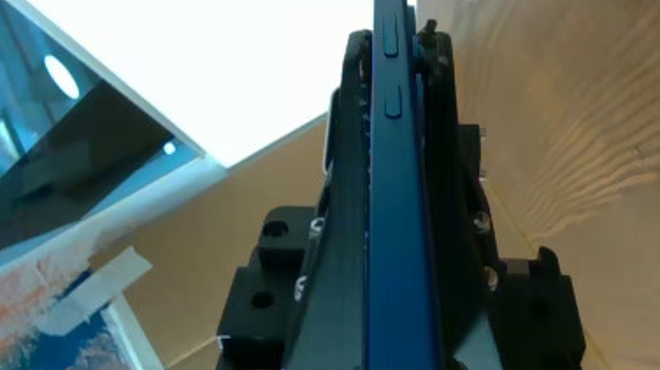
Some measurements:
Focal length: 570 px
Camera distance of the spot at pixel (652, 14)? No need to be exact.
33 cm
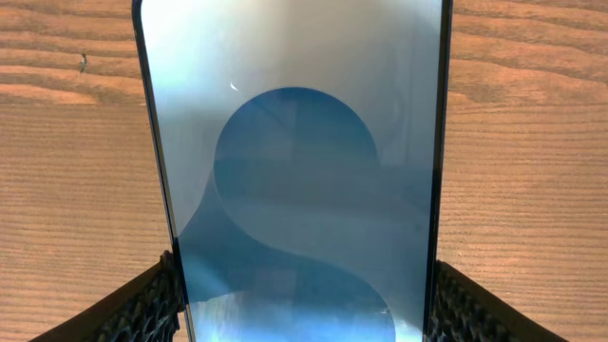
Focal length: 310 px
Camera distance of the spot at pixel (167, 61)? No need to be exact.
7 cm
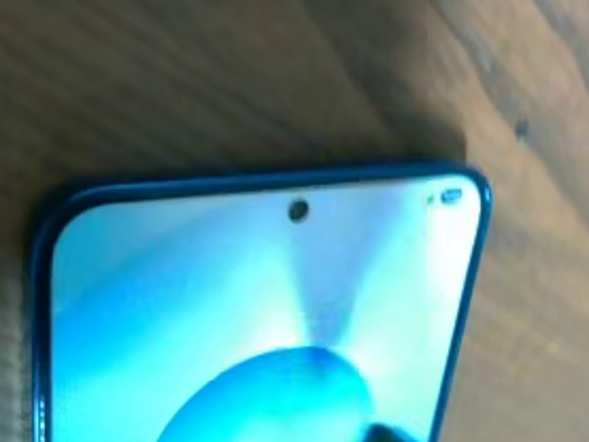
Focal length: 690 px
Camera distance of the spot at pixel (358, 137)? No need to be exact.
12 cm
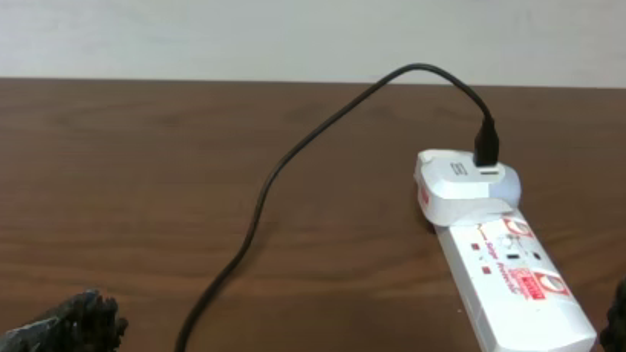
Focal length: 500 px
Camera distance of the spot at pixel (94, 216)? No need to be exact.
39 cm
